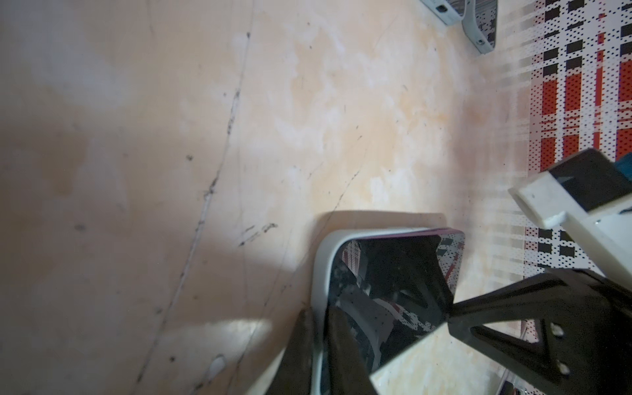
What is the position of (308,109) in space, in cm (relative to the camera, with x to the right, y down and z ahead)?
(-0.6, -3.5, 9.8)

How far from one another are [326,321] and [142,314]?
0.205ft

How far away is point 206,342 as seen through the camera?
0.244 feet

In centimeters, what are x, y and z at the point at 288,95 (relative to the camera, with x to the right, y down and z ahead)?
(-1.3, -3.8, 9.1)

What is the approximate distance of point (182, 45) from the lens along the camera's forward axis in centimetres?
6.7

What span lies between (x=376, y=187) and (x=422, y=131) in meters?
0.067

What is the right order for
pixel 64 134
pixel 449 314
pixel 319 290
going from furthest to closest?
pixel 449 314, pixel 319 290, pixel 64 134

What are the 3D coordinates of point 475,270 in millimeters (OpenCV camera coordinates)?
(178, 81, 258)

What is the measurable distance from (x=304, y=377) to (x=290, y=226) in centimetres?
4.8

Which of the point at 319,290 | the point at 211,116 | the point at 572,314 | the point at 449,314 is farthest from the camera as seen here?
the point at 449,314

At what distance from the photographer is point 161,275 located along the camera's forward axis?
66 millimetres

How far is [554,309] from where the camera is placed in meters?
0.136

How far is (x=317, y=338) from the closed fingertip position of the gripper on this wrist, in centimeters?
0.5

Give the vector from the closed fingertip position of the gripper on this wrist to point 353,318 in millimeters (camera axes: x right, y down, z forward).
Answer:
(15, 2, 8)

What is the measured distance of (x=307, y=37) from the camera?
0.096 m

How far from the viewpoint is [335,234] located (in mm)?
105

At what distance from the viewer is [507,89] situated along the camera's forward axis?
12.84 inches

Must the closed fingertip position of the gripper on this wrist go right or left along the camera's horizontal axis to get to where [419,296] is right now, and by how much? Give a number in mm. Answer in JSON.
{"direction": "right", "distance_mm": 63}

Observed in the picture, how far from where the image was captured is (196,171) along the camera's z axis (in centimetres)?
7.1

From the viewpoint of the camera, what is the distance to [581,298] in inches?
5.18

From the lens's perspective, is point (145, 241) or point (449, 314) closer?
point (145, 241)

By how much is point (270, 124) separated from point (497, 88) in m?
0.342

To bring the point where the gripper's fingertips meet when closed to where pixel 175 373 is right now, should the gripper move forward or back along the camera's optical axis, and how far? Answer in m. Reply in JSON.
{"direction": "back", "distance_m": 0.025}

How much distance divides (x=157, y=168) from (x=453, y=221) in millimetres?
227

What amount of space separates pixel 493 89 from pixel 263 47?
31.9 centimetres

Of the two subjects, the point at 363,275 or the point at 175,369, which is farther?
the point at 363,275

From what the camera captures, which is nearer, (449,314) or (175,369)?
(175,369)
